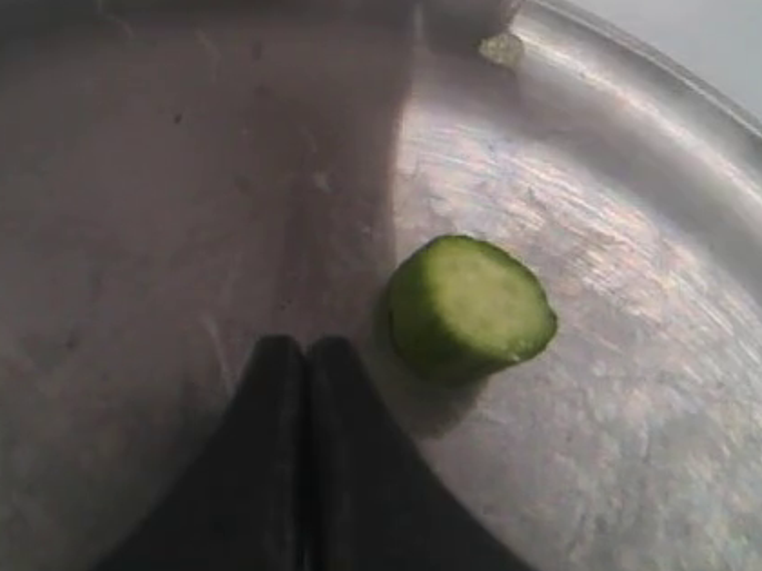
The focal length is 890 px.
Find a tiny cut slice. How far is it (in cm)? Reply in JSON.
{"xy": [468, 305], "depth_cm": 12.7}
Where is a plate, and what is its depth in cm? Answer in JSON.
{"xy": [80, 231], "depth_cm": 12.6}
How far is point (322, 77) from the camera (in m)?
0.16
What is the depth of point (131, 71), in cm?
14.2
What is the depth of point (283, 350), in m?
0.11
